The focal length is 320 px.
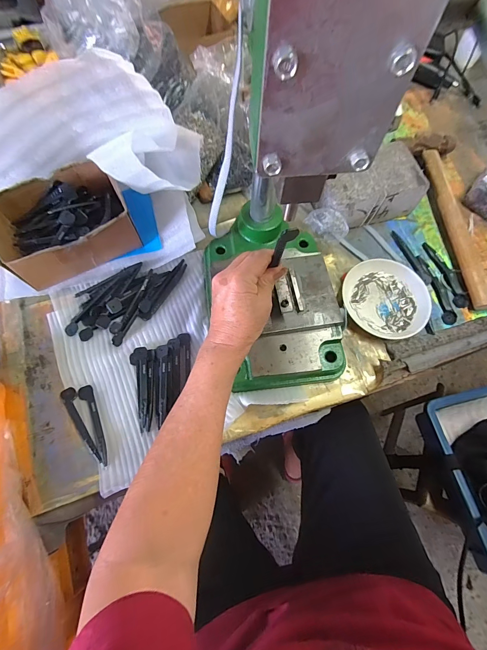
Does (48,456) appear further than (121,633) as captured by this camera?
Yes

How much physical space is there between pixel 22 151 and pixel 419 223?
22.25 inches

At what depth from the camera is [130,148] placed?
36.8 cm

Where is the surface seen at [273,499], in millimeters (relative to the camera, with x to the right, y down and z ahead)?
(77, 442, 823)

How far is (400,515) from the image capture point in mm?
428

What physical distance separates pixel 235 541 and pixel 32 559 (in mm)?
231

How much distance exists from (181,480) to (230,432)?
122 millimetres

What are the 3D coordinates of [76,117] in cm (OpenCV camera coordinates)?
(-19.9, -24.8, 38.7)

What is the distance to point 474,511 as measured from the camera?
495 mm

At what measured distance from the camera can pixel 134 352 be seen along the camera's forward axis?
0.41 m

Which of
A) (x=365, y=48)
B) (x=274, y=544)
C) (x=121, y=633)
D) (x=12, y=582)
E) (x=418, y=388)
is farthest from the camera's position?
(x=418, y=388)

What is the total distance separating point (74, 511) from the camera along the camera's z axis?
1.160 feet

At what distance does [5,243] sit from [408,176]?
555mm

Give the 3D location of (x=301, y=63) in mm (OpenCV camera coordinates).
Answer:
(27, -122, 151)

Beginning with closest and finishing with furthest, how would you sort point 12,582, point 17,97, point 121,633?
point 121,633 → point 12,582 → point 17,97

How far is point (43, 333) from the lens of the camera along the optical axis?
0.42m

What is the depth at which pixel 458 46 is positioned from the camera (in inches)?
24.90

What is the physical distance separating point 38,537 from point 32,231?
1.204 ft

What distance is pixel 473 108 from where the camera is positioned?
0.63m

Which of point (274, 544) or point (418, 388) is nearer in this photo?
point (274, 544)

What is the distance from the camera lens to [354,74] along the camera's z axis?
0.16 meters

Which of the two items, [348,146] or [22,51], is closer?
[348,146]

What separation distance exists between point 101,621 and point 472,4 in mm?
412
